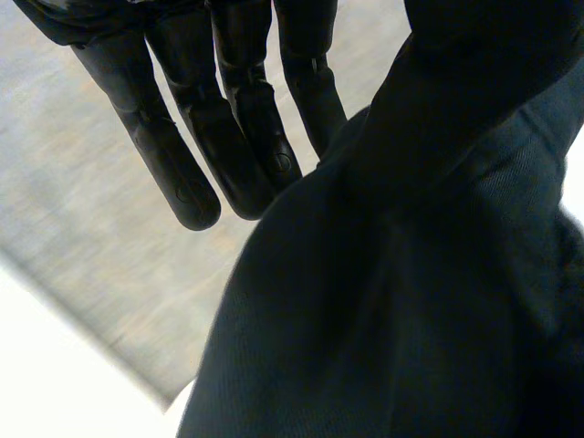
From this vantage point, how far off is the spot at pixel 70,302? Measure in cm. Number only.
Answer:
55.4
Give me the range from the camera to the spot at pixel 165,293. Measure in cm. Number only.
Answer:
57.6
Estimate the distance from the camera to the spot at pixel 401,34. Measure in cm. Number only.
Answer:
55.7
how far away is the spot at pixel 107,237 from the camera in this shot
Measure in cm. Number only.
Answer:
54.4
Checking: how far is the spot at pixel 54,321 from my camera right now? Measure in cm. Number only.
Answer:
53.2
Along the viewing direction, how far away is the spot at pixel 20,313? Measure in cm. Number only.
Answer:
49.9
